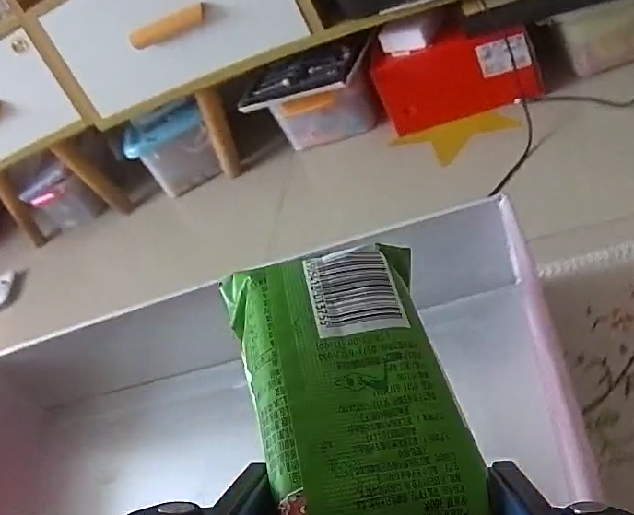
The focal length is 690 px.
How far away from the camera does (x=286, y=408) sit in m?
0.13

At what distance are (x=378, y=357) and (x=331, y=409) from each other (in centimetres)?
1.4

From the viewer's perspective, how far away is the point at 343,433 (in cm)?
12.2

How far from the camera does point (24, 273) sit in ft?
4.05

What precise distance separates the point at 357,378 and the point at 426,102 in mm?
880

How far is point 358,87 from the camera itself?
999 millimetres

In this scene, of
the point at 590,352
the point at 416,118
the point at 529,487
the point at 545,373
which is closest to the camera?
the point at 529,487

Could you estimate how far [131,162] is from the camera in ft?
3.93

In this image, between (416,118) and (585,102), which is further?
(416,118)

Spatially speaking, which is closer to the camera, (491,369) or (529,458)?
(529,458)

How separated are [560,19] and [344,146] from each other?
38.0cm

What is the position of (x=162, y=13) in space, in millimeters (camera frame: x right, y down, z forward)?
(-220, -343, 909)

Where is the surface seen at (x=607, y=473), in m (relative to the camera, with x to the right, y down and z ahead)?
(0.092, 0.068, 0.197)

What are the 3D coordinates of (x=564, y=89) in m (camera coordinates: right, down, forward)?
(0.352, -0.247, 0.929)

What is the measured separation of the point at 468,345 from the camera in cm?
25.5

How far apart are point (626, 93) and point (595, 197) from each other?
21.9cm

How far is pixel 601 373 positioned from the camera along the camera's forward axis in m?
0.22

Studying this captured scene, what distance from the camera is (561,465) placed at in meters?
0.20

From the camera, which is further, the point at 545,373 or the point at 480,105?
the point at 480,105

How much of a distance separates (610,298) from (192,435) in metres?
0.18

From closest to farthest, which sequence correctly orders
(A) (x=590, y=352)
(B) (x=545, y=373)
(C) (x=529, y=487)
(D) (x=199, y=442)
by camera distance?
(C) (x=529, y=487)
(B) (x=545, y=373)
(A) (x=590, y=352)
(D) (x=199, y=442)

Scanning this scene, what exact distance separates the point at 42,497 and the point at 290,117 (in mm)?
826

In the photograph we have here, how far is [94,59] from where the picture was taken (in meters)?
0.96
